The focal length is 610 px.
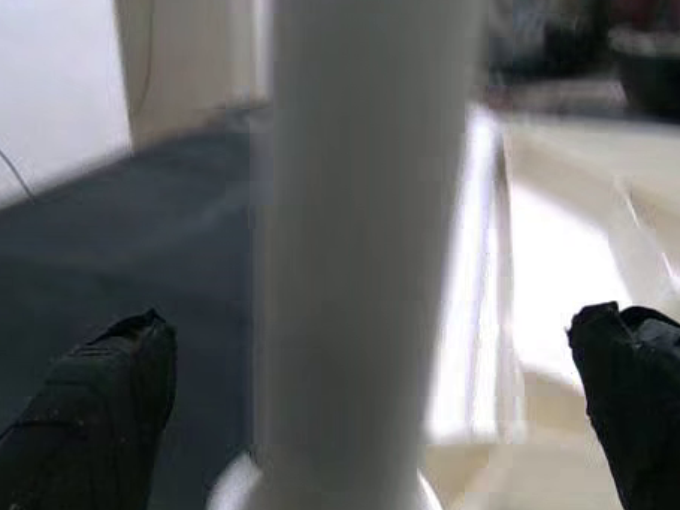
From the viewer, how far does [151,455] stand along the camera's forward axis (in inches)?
3.53

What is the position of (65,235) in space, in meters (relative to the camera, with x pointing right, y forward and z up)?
(-0.158, 0.340, 0.011)

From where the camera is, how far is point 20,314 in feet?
0.858

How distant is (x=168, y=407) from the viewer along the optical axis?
9.7 cm

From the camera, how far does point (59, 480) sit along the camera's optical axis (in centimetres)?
6.1

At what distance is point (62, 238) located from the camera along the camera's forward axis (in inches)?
13.23

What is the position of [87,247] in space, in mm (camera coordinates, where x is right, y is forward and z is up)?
(-140, 328, 4)

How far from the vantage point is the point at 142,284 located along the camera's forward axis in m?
0.294

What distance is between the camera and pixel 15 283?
28.7 cm

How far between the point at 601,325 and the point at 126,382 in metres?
0.072

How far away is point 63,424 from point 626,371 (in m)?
0.074

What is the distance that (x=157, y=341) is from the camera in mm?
93

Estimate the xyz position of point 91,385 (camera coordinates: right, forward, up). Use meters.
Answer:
(-0.032, 0.075, -0.017)

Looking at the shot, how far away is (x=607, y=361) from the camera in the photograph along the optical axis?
0.295 ft

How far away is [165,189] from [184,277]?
138mm
